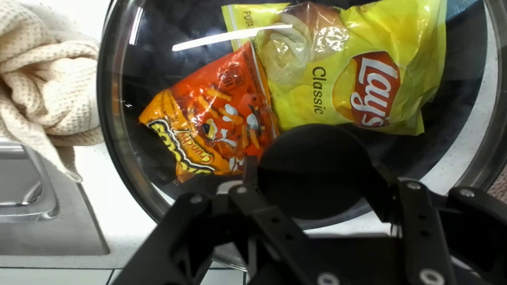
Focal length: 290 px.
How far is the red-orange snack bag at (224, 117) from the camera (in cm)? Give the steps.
True span ≈ 9.4 cm
Edge pixels: (169, 150), (269, 91)
Span in the image = sqrt((269 - 169)^2 + (150 - 91)^2) = 116 px
Distance = focal length * true span / span in the image = 290 * 9.4 / 116 = 23.5 cm
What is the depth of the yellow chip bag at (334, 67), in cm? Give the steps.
True span ≈ 13.1 cm
Edge pixels: (264, 67), (443, 67)
Span in the image = 443 - 264 = 179 px
Distance = focal length * true span / span in the image = 290 * 13.1 / 179 = 21.2 cm
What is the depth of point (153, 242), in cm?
9.0
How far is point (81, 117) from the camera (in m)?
0.229
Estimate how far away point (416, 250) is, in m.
0.077
